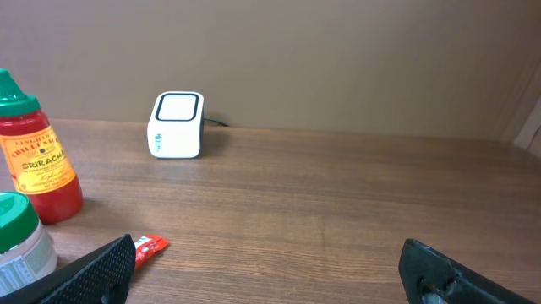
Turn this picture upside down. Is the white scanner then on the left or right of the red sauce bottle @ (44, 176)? Left.
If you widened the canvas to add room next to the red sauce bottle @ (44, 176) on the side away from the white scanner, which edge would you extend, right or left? Left.
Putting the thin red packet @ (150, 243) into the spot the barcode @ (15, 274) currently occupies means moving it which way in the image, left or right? Left.
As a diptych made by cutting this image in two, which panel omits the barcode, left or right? Right.
